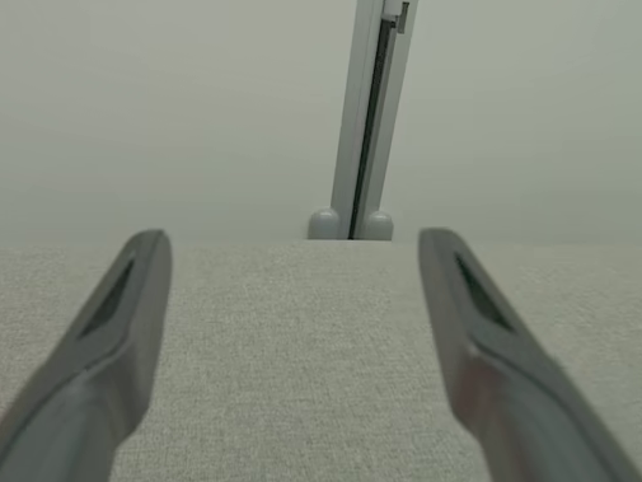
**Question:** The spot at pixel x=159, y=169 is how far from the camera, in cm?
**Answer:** 73.2

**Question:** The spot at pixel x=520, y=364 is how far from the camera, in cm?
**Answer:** 7.7

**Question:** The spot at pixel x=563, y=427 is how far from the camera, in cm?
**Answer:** 6.9

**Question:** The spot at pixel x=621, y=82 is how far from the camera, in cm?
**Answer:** 76.7

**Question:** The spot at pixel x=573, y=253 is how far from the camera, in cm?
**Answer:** 49.5

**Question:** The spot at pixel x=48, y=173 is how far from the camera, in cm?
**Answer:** 71.2

